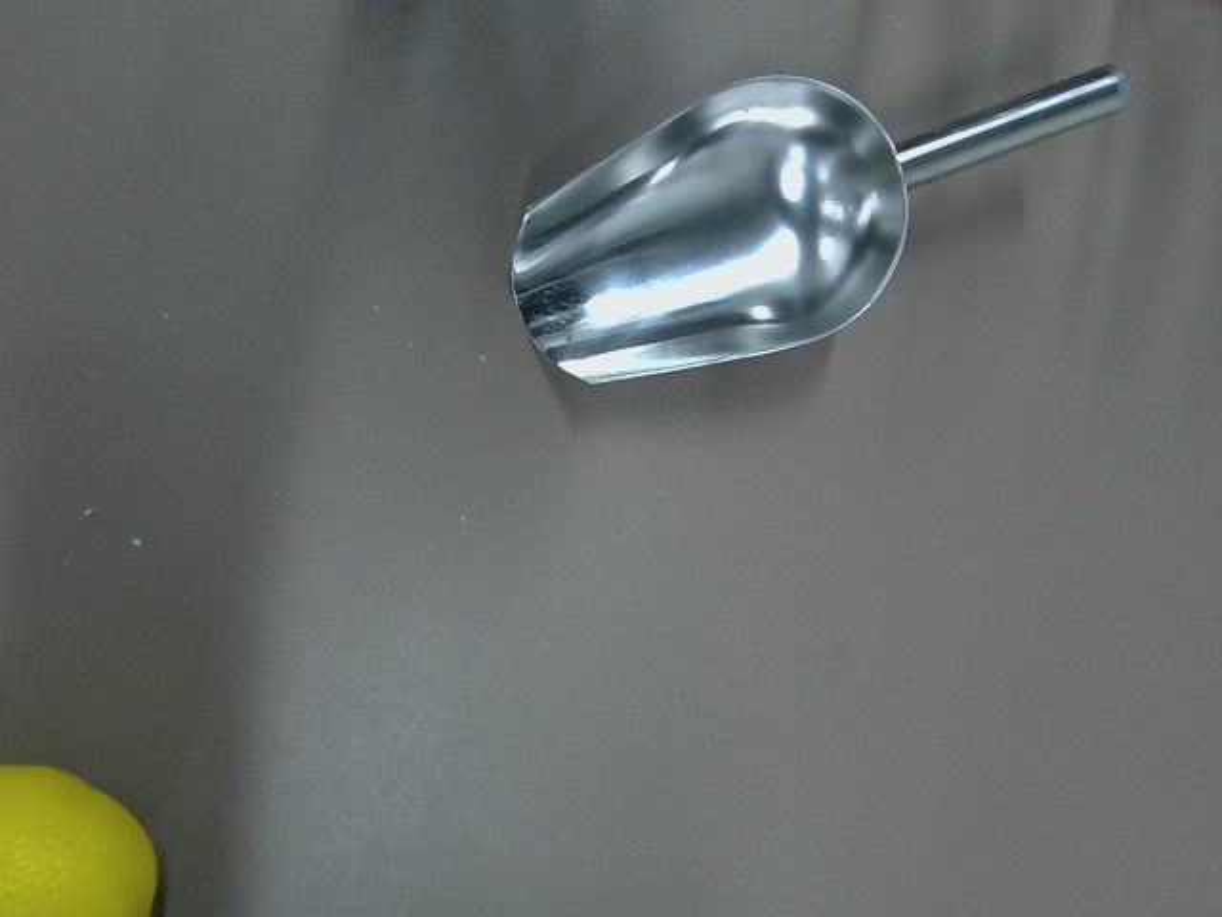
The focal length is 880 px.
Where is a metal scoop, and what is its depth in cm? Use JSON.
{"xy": [739, 230], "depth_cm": 33.4}
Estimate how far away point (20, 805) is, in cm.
28.1
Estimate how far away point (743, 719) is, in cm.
37.1
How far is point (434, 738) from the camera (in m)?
0.346
